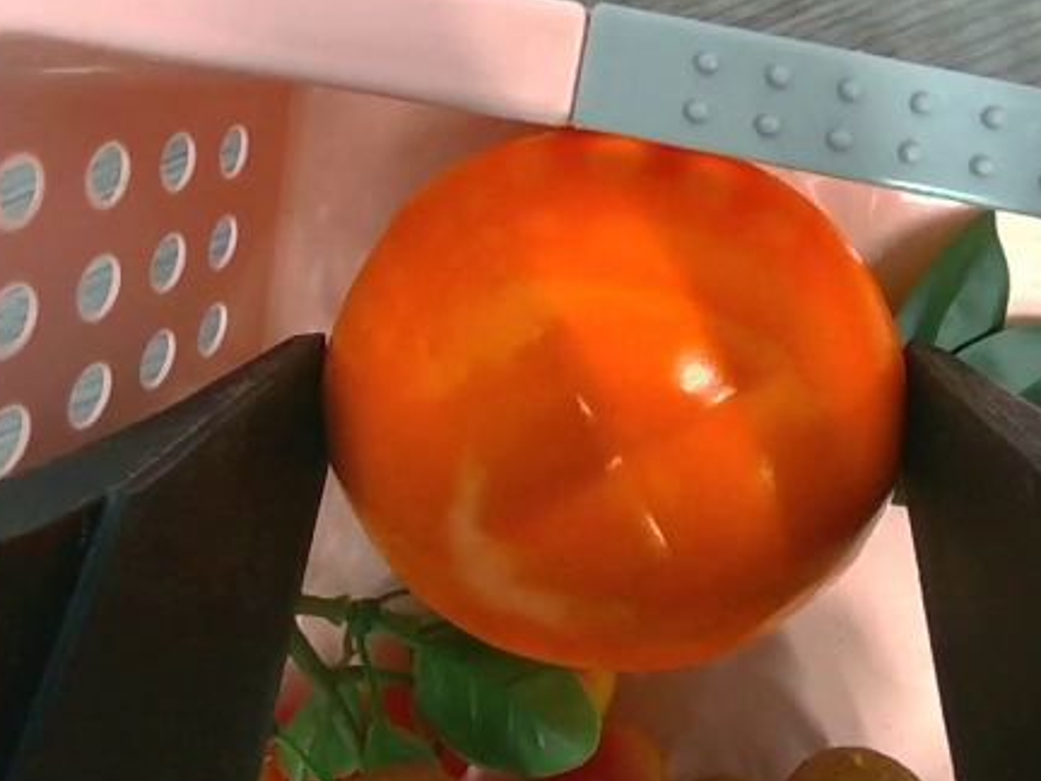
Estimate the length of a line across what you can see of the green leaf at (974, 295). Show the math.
Physical size ~ 1.5 cm
Edges: (933, 266), (1004, 316)
Apparent size = sqrt((1004 - 933)**2 + (316 - 266)**2) = 87 px
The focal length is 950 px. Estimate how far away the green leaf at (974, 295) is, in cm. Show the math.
Distance from the camera = focal length * physical size / apparent size = 950 * 1.5 / 87 = 16.4 cm
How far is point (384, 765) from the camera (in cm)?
13.7
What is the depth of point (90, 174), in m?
0.11
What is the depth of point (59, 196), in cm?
10.8
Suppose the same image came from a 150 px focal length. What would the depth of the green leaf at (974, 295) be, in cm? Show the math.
Distance from the camera = focal length * physical size / apparent size = 150 * 1.5 / 87 = 2.6 cm
